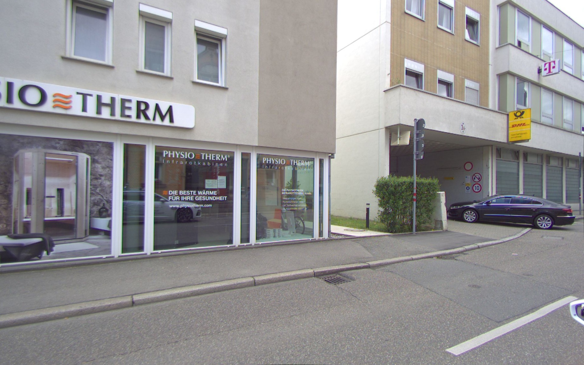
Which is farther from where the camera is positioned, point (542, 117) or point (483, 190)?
point (542, 117)

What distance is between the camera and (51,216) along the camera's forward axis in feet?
19.2

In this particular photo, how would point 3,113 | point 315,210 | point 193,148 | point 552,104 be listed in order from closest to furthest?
point 3,113, point 193,148, point 315,210, point 552,104

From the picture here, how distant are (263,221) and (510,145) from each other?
17.9 m

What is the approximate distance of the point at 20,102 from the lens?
539 centimetres

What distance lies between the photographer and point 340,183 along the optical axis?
628 inches

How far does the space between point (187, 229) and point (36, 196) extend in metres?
2.90

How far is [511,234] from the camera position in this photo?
10410mm

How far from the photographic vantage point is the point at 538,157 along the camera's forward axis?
21.4 meters

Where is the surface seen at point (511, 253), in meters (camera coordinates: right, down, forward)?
(5.45, 1.65, 7.52)

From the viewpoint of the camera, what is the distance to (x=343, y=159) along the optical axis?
15.8m

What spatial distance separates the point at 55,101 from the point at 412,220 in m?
11.5

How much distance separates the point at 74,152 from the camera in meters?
6.04

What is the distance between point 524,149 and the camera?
20.4m

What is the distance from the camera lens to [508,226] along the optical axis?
1240cm

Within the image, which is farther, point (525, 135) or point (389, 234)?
point (525, 135)

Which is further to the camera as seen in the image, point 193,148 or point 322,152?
point 322,152

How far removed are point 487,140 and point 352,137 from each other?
8560mm

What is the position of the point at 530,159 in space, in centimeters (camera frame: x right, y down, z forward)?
(1643, -171, 2082)

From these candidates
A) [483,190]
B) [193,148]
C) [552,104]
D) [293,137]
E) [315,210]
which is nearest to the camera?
[193,148]

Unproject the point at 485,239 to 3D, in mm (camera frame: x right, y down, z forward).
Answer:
(5796, 1580, 9053)

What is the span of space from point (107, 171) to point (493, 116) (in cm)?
1835

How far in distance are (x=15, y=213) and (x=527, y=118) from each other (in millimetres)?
23848
